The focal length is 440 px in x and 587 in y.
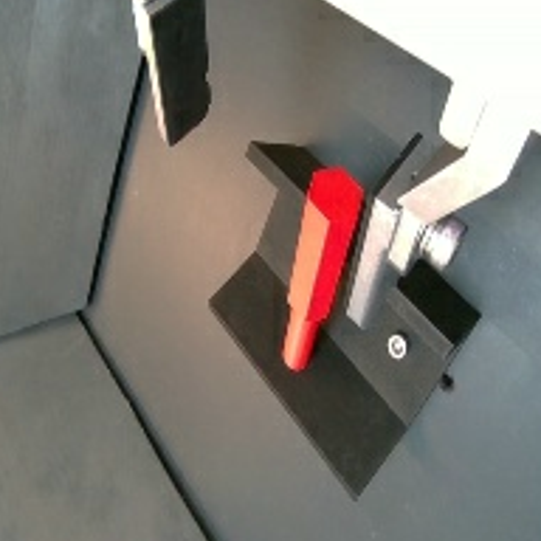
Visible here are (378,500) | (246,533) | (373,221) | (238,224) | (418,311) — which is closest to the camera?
(373,221)

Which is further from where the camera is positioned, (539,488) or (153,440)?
(153,440)

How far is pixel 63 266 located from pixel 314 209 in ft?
1.003

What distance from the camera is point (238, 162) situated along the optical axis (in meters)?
0.293

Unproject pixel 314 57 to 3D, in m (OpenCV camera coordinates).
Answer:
(0.024, -0.090, 0.254)

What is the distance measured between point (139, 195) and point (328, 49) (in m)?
0.183

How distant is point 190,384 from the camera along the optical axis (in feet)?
1.124

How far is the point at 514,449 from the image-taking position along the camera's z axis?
0.211m

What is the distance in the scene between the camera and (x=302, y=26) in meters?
0.255

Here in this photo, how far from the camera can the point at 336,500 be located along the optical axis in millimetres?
272

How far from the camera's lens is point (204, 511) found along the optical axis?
13.70 inches

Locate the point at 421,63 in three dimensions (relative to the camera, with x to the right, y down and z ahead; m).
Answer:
(0.073, -0.076, 0.220)

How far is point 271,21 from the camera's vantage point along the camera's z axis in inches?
10.53

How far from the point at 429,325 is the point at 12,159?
0.338m

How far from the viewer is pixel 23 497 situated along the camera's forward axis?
0.364m

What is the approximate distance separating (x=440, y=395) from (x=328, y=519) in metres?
0.100

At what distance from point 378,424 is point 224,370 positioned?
12.5 centimetres

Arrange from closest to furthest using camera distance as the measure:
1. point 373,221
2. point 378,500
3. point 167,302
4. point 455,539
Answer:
point 373,221, point 455,539, point 378,500, point 167,302

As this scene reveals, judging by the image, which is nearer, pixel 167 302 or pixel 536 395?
pixel 536 395

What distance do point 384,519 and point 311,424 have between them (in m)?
0.067

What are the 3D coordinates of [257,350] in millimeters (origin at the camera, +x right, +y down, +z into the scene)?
(-8, 35, 254)

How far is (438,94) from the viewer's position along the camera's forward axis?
0.711ft

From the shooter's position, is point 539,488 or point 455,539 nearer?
point 539,488
